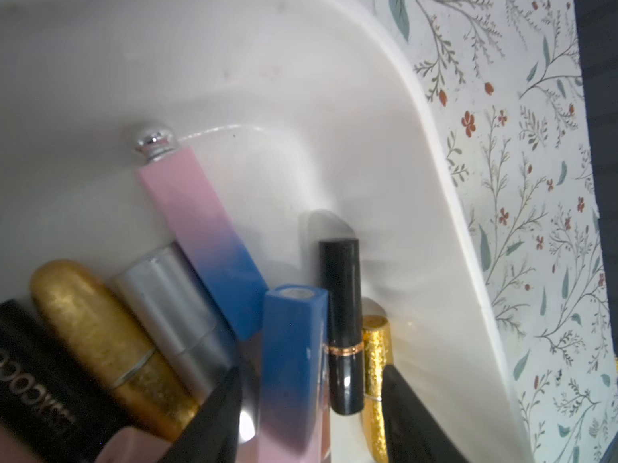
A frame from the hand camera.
With depth held fixed, what translation aligns the gripper with the blue-to-pink square lipstick tube near (291, 344), in cm? Digits only. Count right and up as positive. Answer: -0.6, +1.7
If I'm the end effector, what's the offset to the gold bullet-shaped tube near (93, 319) from my fingertips, in cm? Digits only. Count right and up and forward as positive. Answer: -6.6, +2.8, -0.2
How far in front of the end effector tip, along its axis, is the silver tube near (175, 311), in cm? Digits only. Answer: 0.6
Is the silver tube near (175, 311) located on the left relative to the gripper in this image? Return a boolean. Answer: True
how much further does the gripper need to advance to be level with the white rounded plastic storage box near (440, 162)
Answer in cm. Digits only. Answer: 2.0
Lateral shift needed to align the end effector with the silver knob, in cm? Digits only. Use signs: + is right. Answer: -4.9
Estimate the sideways and vertical offset of the white rounded plastic storage box from the gripper's line of sight. Answer in cm. Digits only. Count right and up as positive. Answer: +4.0, +6.7
